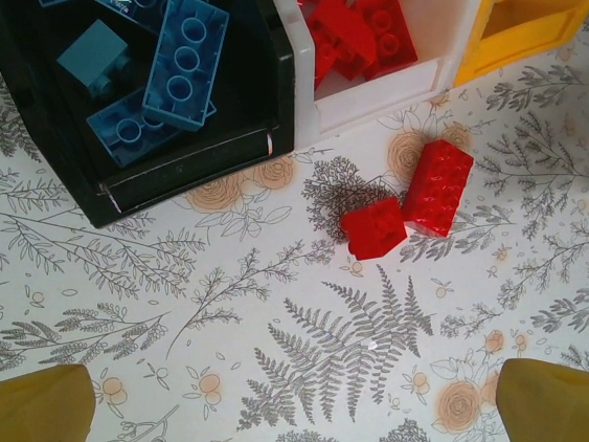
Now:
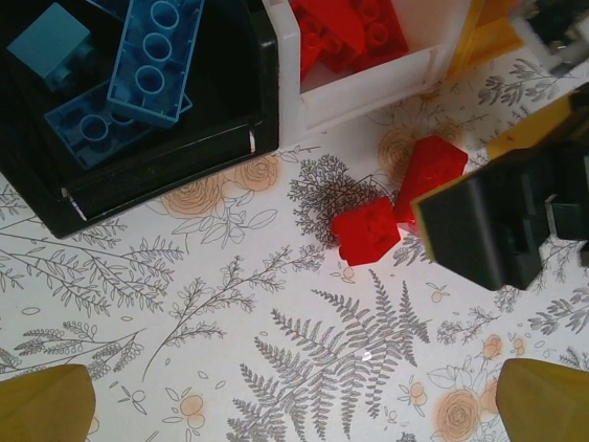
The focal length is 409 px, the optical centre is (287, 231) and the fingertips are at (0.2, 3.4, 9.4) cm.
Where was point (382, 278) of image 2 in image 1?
[388, 273]
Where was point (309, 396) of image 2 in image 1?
[317, 380]
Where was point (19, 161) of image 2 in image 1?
[68, 160]
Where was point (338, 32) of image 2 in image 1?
[351, 43]
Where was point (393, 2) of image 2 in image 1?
[404, 14]
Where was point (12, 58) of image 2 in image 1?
[60, 68]
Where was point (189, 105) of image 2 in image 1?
[214, 110]
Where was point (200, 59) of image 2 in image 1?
[224, 67]
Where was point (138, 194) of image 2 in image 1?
[166, 190]
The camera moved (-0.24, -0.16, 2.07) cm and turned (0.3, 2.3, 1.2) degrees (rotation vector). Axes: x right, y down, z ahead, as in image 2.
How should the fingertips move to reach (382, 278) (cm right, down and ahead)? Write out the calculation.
Same point in image 1: (388, 273)
Lens distortion: small
Corrected for the turn = (388, 273) rotated by (-0.3, -2.3, -1.2) degrees = (372, 273)
Parallax in x = 372 - 382 = -10 px
Pixels from centre = 372 - 287 = 85 px
Depth = (focal length * move right - pixels from centre * move ahead) / parallax = (409 * (-0.24) - 85 * 2.07) / (-10) = (-98.16 - 175.95) / (-10) = -274.11 / (-10) = 27.4 cm
Right of the camera = (x - centre x) * depth / focal length = (382 - 287) * 27.4 / 409 = 6.4 cm
Down from the camera = (y - centre y) * depth / focal length = (278 - 231) * 27.4 / 409 = 3.1 cm
Offset = (right, down, depth) - fingertips = (6.4, 3.1, 27.4) - (0.2, 3.4, 9.4) = (6.2, -0.3, 18.0) cm
Between the fingers? no
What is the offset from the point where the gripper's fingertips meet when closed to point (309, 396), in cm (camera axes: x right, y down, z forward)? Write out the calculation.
Same point in image 1: (317, 380)
Lens distortion: small
Corrected for the turn = (317, 380) rotated by (-0.3, -2.3, -1.2) degrees = (304, 382)
Parallax in y = 382 - 396 = -14 px
Pixels from centre = 382 - 231 = 151 px
Depth = (focal length * move down - pixels from centre * move ahead) / parallax = (409 * (-0.16) - 151 * 2.07) / (-14) = (-65.44 - 312.57) / (-14) = -378.01 / (-14) = 27.0 cm
Right of the camera = (x - centre x) * depth / focal length = (309 - 287) * 27.0 / 409 = 1.5 cm
Down from the camera = (y - centre y) * depth / focal length = (396 - 231) * 27.0 / 409 = 10.9 cm
Offset = (right, down, depth) - fingertips = (1.5, 10.9, 27.0) - (0.2, 3.4, 9.4) = (1.3, 7.5, 17.6) cm
Between the fingers? no
